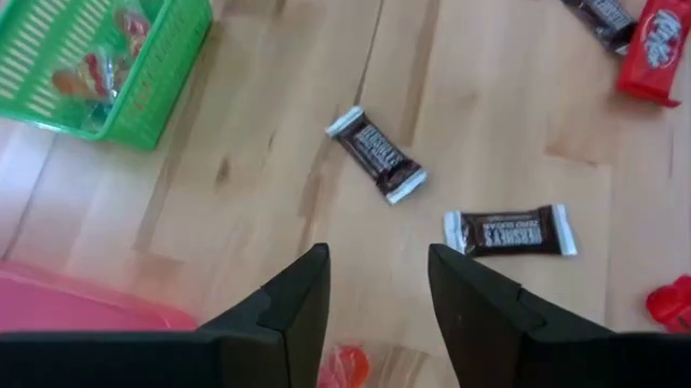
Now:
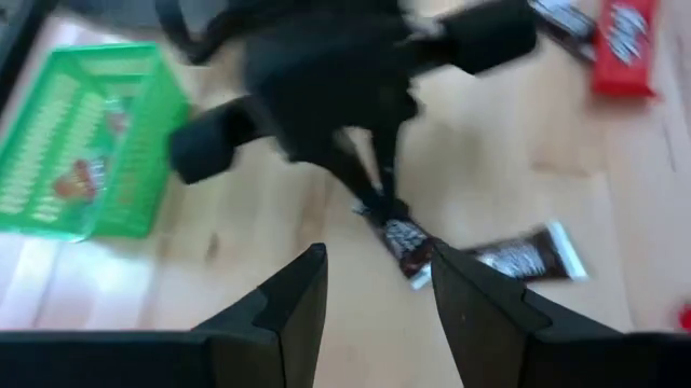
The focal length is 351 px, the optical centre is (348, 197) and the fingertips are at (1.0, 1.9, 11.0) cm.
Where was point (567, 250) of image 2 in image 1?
[564, 230]
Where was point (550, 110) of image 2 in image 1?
[573, 98]
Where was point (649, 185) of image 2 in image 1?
[647, 186]
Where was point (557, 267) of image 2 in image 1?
[552, 242]
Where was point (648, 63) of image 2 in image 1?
[674, 73]
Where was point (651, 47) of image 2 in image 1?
[680, 58]
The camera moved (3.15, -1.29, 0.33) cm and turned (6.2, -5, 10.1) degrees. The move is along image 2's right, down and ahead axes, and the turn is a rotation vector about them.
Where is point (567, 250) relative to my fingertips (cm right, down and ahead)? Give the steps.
In image 1: (564, 230)
Lens distortion: small
Without the rotation = (564, 230) rotated by (-6.2, 5, -10.1) degrees = (617, 228)
Shift in x = 617 - 567 = 50 px
Pixels from centre = 617 - 348 = 269 px
Depth = (focal length * move right - pixels from centre * move ahead) / shift = (351 * 3.15 - 269 * 0.33) / 50 = (1105.65 - 88.77) / 50 = 1016.88 / 50 = 20.3 cm
Right of the camera ~ 12.8 cm
Down from the camera ~ 3.1 cm
From the fingertips = (right, down, depth) - fingertips = (12.8, 3.1, 20.3) - (1.0, 1.9, 11.0) = (11.8, 1.2, 9.3) cm
Between the fingers? no
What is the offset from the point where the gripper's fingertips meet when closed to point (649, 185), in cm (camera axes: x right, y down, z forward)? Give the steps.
In image 1: (647, 186)
Lens distortion: small
Without the rotation = (647, 186) rotated by (-6.2, 5, -10.1) degrees = (698, 165)
Shift in x = 698 - 649 = 49 px
Pixels from centre = 698 - 348 = 350 px
Depth = (focal length * move right - pixels from centre * move ahead) / shift = (351 * 3.15 - 350 * 0.33) / 49 = (1105.65 - 115.5) / 49 = 990.15 / 49 = 20.2 cm
Right of the camera ~ 17.6 cm
Down from the camera ~ -0.7 cm
From the fingertips = (right, down, depth) - fingertips = (17.6, -0.7, 20.2) - (1.0, 1.9, 11.0) = (16.6, -2.6, 9.2) cm
Between the fingers? no
